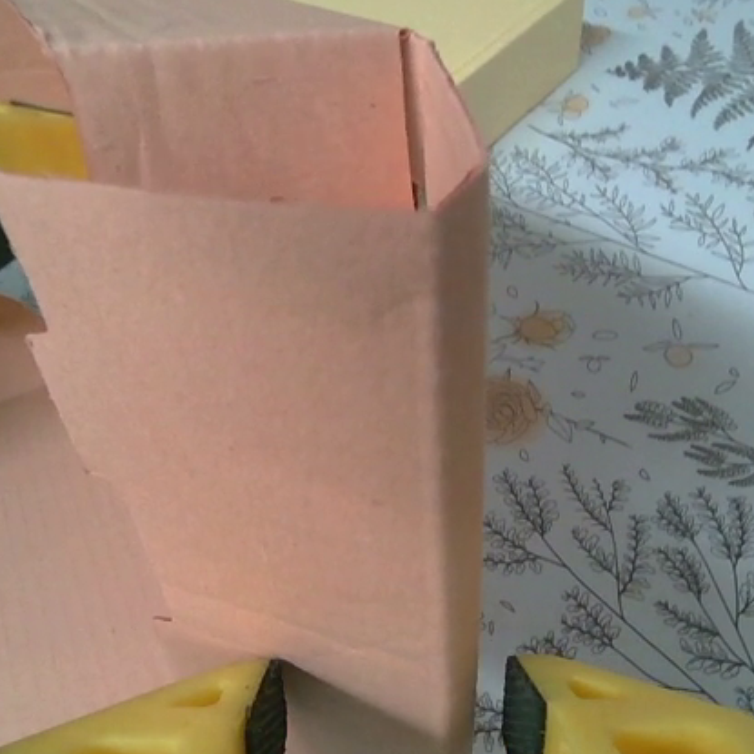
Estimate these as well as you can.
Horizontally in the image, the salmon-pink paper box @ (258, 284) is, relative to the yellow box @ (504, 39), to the left.
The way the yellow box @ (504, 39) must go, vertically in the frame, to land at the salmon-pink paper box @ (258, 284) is down.
